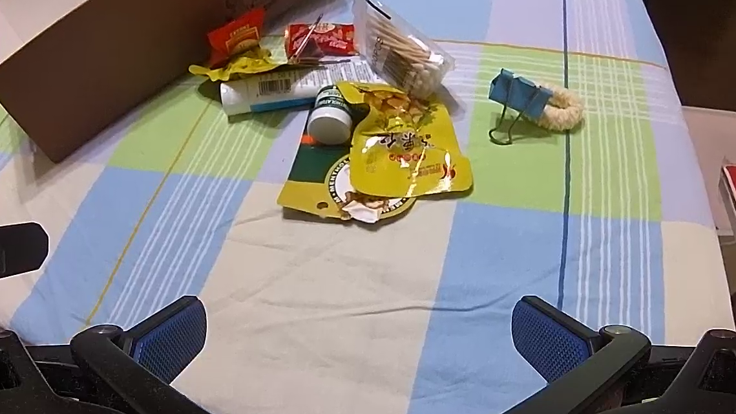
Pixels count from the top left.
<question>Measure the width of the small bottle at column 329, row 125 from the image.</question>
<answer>approx. 3.0cm</answer>
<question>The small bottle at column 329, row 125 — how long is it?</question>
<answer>approx. 4.4cm</answer>
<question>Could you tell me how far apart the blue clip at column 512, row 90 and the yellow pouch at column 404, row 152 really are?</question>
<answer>approx. 8.7cm</answer>
